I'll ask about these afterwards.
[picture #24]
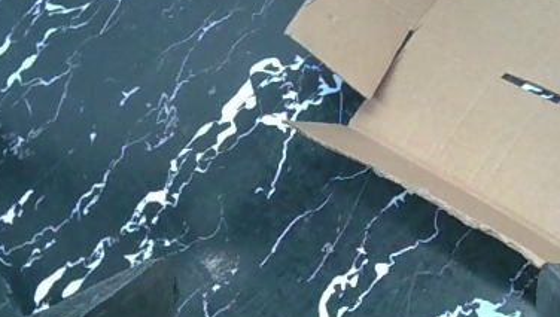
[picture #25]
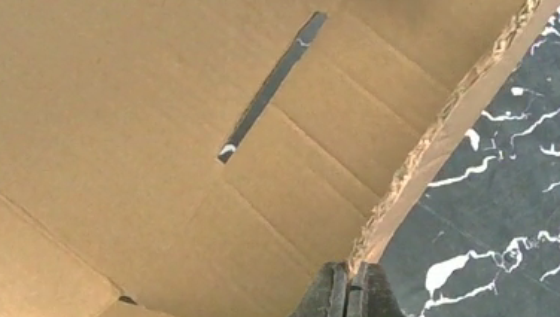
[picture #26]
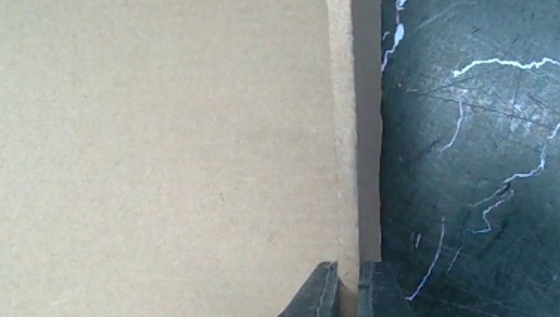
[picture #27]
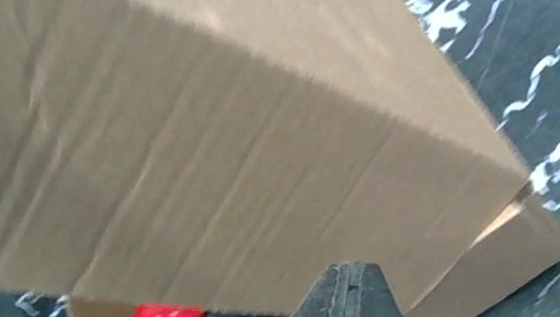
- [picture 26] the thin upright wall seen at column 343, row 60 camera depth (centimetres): 14
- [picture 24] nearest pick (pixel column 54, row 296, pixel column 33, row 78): pixel column 54, row 296
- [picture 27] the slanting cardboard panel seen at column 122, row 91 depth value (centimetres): 12
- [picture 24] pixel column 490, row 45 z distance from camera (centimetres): 34
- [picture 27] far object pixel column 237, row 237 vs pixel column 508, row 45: pixel column 508, row 45
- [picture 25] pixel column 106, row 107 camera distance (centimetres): 24
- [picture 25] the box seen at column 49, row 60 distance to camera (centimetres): 24
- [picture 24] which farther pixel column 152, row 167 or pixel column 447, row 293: pixel column 152, row 167
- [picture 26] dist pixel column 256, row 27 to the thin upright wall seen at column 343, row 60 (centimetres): 7
